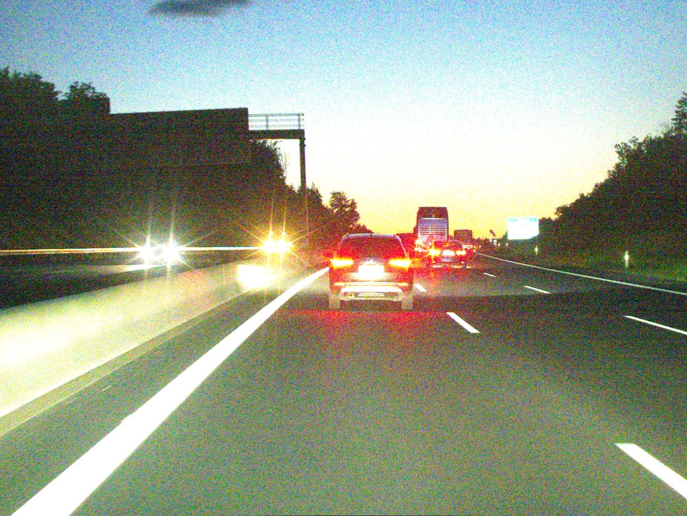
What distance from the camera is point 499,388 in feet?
50.3

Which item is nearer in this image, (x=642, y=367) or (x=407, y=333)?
(x=642, y=367)

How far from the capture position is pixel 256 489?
9.01m

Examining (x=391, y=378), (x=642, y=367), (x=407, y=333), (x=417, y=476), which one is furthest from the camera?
(x=407, y=333)

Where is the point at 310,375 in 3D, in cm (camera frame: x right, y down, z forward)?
(-37, 129, 1637)

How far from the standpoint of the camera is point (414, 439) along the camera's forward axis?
11.3 metres

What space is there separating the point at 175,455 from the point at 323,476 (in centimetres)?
126

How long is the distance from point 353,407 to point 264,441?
2382 millimetres

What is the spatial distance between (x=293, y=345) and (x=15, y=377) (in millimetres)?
8405

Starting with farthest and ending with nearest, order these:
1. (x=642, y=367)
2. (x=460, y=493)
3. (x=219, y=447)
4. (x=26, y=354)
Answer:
(x=642, y=367) → (x=26, y=354) → (x=219, y=447) → (x=460, y=493)

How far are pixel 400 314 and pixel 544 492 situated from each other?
20.5 metres

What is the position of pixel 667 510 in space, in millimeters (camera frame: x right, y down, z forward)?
(1870, 1447, 8480)

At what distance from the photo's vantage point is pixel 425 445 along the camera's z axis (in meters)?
11.0

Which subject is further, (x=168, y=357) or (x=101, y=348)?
(x=168, y=357)

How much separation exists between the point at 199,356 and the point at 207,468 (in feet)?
28.6

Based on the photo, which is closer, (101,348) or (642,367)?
(101,348)

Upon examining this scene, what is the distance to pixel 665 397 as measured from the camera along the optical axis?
14.7 m

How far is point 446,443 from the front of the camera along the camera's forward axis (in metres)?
11.1

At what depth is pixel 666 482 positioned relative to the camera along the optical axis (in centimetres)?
949

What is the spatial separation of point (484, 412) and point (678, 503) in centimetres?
463

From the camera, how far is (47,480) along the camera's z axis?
920 cm

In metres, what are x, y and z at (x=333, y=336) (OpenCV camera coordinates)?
(-0.16, 1.22, 22.91)

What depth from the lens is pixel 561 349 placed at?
810 inches
